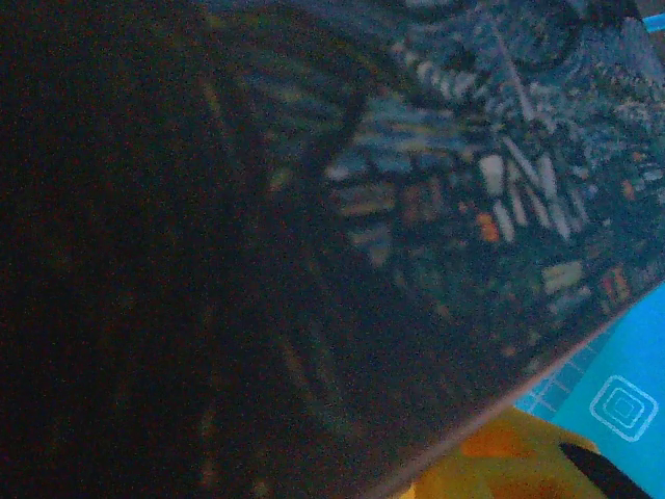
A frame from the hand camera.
what is distance of the spot at (558, 391) to the camera
Tell me briefly.
Somewhere near 0.624 meters.
depth of the spot at (616, 435)
Answer in a sentence.
It's 0.584 meters away.
Checking: how far is the spot at (635, 384) from my camera right now? Tell me briefly.
0.600 meters, roughly.
Find the depth of the spot at (640, 379). Answer in a sentence.
The depth is 0.600 meters.
From this vantage point, how far off is the spot at (586, 416)? Tell me briefly.
Around 0.601 meters.
In the actual world, the spot at (586, 416) is how far from the spot at (635, 384)? Answer in a sentence.
I get 0.088 meters.
The spot at (631, 335) is how far from the camera? Tell me briefly.
Depth: 0.626 meters.
